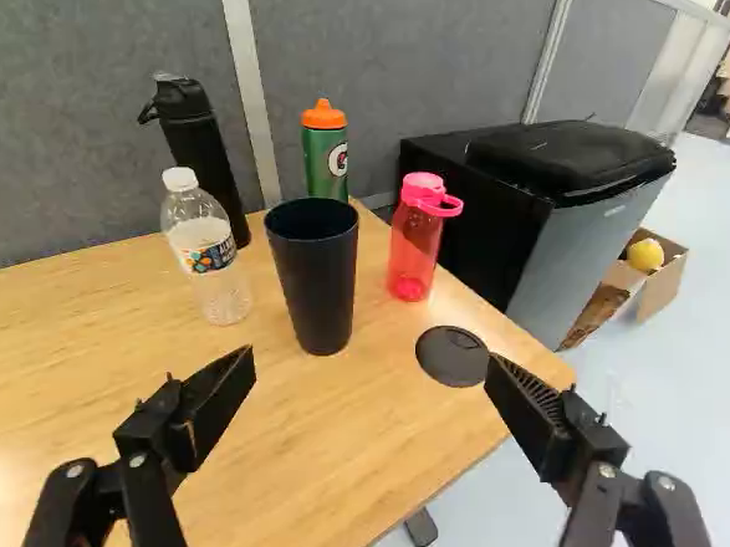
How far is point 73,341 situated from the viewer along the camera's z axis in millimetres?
372

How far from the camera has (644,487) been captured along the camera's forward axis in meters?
0.095

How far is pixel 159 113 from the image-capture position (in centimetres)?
40.5

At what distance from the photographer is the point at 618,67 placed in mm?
1073

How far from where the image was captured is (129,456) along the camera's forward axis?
98 millimetres

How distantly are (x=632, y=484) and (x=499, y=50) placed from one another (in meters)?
0.968

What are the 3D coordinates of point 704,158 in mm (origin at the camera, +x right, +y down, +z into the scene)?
(3976, -1352, 3348)

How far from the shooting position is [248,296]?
0.404m

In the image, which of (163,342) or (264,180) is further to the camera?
(264,180)

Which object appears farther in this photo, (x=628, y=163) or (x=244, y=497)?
(x=628, y=163)

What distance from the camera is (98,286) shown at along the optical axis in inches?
17.78

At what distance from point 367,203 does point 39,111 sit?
2.046 feet

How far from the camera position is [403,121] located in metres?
0.747

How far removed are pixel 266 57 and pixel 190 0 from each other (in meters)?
0.126

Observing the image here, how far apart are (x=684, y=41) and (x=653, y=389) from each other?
145.6 centimetres

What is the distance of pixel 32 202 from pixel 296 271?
0.533 m

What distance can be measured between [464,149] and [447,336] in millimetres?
494

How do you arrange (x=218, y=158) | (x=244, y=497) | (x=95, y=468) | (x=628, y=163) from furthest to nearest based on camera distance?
1. (x=628, y=163)
2. (x=218, y=158)
3. (x=244, y=497)
4. (x=95, y=468)

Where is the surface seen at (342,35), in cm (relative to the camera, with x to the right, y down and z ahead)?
(-4.2, -45.2, 58.4)

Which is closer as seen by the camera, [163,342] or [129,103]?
[163,342]

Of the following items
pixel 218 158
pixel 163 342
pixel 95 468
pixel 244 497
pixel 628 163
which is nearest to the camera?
pixel 95 468

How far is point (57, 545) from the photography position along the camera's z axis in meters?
0.073

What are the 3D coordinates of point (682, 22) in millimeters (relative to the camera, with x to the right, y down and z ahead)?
(1261, -1000, 1134)
